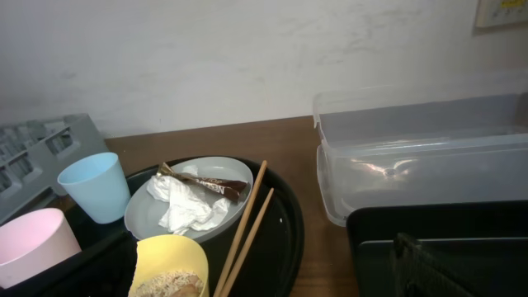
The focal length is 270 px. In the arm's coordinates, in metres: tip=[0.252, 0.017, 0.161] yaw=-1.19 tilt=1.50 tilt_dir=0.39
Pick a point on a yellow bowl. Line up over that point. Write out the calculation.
Yellow bowl: at (169, 252)
Where the gripper would land: below the picture
Error right in the picture ≈ -0.122 m
Error up in the picture ≈ 0.125 m
Picture right, in the arm's axes = (cos(yaw), sin(yaw)) = (cos(-1.19), sin(-1.19)) = (0.372, -0.928)
Picture up, in the arm's axes = (-sin(yaw), cos(yaw)) = (0.928, 0.372)
Move = error right * picture right + error up * picture up = -0.122 * (0.372, -0.928) + 0.125 * (0.928, 0.372) = (0.071, 0.160) m
Goal = tip + move = (0.252, 0.017) + (0.071, 0.160) = (0.323, 0.177) m
Distance to move = sqrt(0.071^2 + 0.160^2) = 0.175 m
Lined up before moving (within 0.02 m)? 0.175 >= 0.02, so no
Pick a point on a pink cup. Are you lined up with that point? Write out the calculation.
Pink cup: at (43, 252)
Where the gripper would land: below the picture
Error right in the picture ≈ -0.224 m
Error up in the picture ≈ 0.103 m
Picture right, in the arm's axes = (cos(yaw), sin(yaw)) = (cos(-1.19), sin(-1.19)) = (0.372, -0.928)
Picture up, in the arm's axes = (-sin(yaw), cos(yaw)) = (0.928, 0.372)
Move = error right * picture right + error up * picture up = -0.224 * (0.372, -0.928) + 0.103 * (0.928, 0.372) = (0.012, 0.246) m
Goal = tip + move = (0.252, 0.017) + (0.012, 0.246) = (0.264, 0.263) m
Distance to move = sqrt(0.012^2 + 0.246^2) = 0.246 m
Lined up (within 0.02 m)? 0.246 >= 0.02, so no
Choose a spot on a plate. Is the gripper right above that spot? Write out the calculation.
Plate: at (147, 209)
Where the gripper would land: below the picture
Error right in the picture ≈ -0.204 m
Error up in the picture ≈ 0.241 m
Picture right, in the arm's axes = (cos(yaw), sin(yaw)) = (cos(-1.19), sin(-1.19)) = (0.372, -0.928)
Picture up, in the arm's axes = (-sin(yaw), cos(yaw)) = (0.928, 0.372)
Move = error right * picture right + error up * picture up = -0.204 * (0.372, -0.928) + 0.241 * (0.928, 0.372) = (0.148, 0.279) m
Goal = tip + move = (0.252, 0.017) + (0.148, 0.279) = (0.400, 0.296) m
Distance to move = sqrt(0.148^2 + 0.279^2) = 0.316 m
Lined up (within 0.02 m)? 0.316 >= 0.02, so no
